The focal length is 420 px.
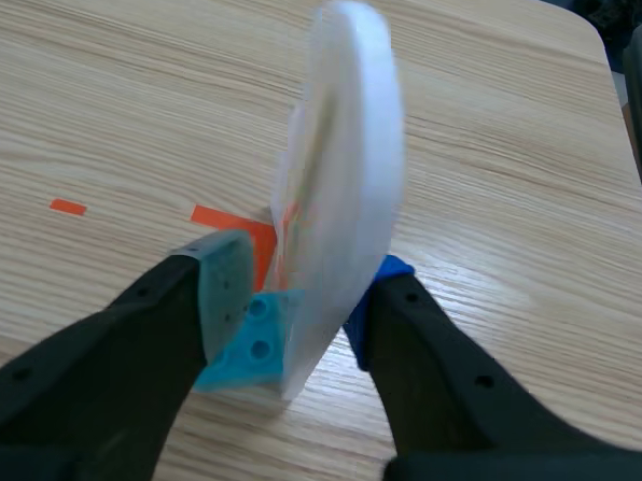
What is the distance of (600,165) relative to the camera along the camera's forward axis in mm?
291

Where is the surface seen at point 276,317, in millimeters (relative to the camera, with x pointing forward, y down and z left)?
(170, 31, 18)

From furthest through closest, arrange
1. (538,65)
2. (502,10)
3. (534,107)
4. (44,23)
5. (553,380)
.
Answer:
(502,10) > (538,65) > (534,107) > (44,23) > (553,380)

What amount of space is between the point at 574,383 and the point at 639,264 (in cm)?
10.2

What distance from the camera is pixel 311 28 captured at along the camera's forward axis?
0.302m

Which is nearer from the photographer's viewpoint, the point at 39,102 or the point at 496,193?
the point at 39,102

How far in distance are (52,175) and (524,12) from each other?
0.403 metres

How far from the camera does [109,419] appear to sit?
0.215 ft

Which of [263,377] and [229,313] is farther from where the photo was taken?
[263,377]

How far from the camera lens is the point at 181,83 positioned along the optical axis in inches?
9.85

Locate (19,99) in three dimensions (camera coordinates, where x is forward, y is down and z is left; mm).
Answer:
(222, -75, 159)

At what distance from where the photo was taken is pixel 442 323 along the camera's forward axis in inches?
2.89

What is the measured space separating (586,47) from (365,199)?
0.418 meters

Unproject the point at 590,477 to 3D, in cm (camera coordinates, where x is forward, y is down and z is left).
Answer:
(4.9, 2.8, -3.2)

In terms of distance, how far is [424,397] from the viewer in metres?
0.068

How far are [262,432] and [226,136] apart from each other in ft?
0.507

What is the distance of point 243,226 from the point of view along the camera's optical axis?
211 millimetres

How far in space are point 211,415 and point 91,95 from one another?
0.184 meters

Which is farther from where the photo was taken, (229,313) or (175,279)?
(229,313)

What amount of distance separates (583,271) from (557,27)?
263 mm

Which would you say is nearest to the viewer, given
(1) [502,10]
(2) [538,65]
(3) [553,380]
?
(3) [553,380]

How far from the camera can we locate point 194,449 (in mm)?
159

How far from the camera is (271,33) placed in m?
0.290
